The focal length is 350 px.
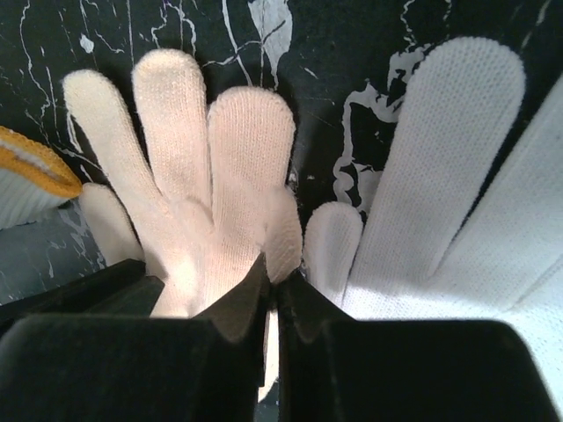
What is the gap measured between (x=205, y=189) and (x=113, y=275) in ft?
0.24

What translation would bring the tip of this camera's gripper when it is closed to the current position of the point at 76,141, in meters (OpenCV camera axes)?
(-0.097, -0.055, 0.015)

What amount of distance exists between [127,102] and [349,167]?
95 millimetres

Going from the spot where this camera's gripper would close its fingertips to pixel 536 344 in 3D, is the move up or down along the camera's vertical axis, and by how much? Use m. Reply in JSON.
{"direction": "down", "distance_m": 0.026}

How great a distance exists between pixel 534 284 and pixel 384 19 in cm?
9.5

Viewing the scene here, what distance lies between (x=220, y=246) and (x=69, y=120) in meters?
0.09

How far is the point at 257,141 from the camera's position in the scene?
122 millimetres

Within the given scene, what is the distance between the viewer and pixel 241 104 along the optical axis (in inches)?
4.62

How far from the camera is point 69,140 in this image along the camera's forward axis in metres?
0.17

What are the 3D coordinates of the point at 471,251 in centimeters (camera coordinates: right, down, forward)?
(6.3, 1.2, 11.3)

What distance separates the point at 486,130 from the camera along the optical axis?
0.315ft

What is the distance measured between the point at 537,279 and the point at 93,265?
226mm

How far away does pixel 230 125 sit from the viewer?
12.2cm

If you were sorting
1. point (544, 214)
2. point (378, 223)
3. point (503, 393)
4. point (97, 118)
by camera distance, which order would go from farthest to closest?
point (97, 118) → point (378, 223) → point (544, 214) → point (503, 393)

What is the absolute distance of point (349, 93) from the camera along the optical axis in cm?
10.8

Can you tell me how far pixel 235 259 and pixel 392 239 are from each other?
0.07 metres

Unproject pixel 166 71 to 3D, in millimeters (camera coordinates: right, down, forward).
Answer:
(-41, -50, 121)

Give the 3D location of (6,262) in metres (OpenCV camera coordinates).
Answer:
(-0.210, 0.036, 0.259)

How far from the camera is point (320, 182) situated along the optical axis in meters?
0.13

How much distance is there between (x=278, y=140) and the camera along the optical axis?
0.12 metres

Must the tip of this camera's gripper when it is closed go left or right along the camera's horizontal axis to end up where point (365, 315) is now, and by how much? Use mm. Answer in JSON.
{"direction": "right", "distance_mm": 37}

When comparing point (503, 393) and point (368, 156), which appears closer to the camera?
point (503, 393)

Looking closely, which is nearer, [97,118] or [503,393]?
[503,393]

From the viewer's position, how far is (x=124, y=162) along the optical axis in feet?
0.49

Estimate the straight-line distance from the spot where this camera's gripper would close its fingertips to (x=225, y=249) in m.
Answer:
0.02

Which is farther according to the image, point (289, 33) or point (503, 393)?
point (289, 33)

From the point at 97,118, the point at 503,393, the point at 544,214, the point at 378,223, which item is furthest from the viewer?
the point at 97,118
